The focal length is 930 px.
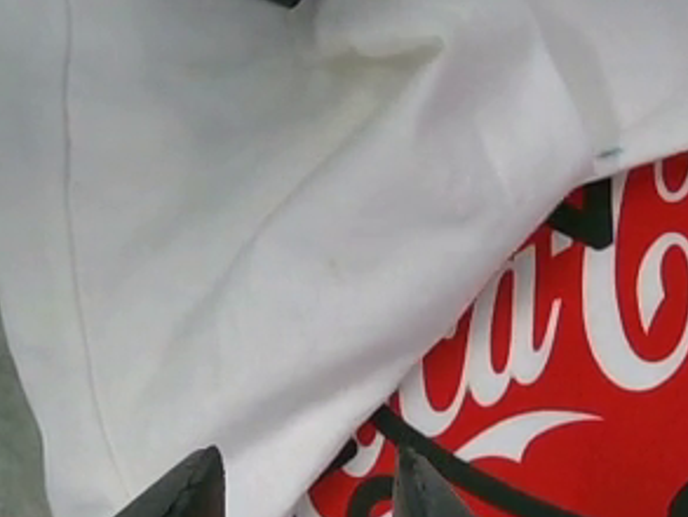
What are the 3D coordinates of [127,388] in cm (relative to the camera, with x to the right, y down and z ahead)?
(-6.8, 4.1, 28.8)

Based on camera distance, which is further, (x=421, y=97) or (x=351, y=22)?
(x=351, y=22)

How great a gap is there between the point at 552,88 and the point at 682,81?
3.4 centimetres

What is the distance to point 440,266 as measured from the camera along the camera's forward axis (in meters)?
0.25

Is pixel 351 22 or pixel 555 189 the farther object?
pixel 351 22

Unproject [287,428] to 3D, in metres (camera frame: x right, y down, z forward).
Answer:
(-0.016, 0.048, 0.257)

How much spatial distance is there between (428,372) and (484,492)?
0.04 m

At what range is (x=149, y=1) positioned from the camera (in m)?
0.31

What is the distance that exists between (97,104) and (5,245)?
0.06 m

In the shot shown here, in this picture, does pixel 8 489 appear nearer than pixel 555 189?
No

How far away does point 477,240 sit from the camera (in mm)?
249

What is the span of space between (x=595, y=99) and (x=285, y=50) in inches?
3.69

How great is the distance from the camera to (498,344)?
26.1 cm

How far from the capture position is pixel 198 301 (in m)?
0.28

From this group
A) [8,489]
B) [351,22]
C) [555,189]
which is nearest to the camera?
[555,189]

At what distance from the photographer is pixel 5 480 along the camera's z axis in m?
0.31

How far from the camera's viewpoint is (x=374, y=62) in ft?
0.90

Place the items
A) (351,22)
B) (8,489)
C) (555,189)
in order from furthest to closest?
1. (8,489)
2. (351,22)
3. (555,189)

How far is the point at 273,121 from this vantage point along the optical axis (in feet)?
0.94

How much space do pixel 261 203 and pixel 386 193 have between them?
4.6 cm

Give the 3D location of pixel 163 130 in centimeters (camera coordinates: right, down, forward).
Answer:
(-5.7, -4.0, 29.8)

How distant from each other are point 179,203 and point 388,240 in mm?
75

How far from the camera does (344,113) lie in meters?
0.28
